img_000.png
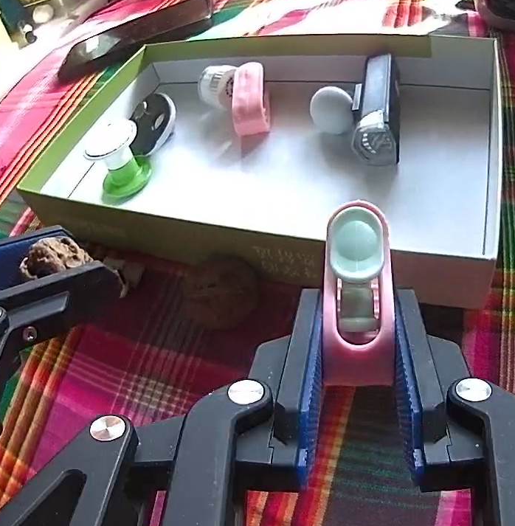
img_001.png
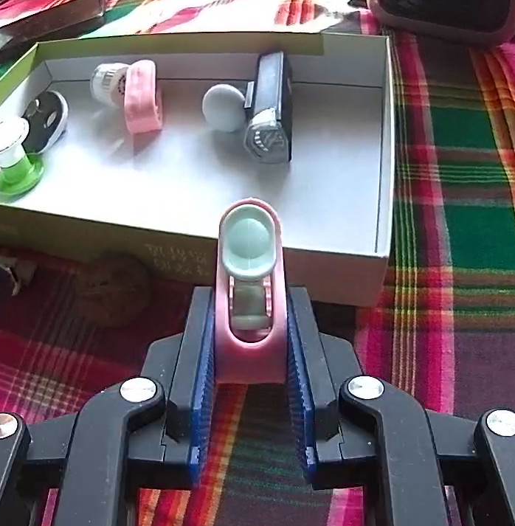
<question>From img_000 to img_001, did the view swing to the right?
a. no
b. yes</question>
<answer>b</answer>
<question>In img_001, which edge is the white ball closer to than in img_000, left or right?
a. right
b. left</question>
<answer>b</answer>
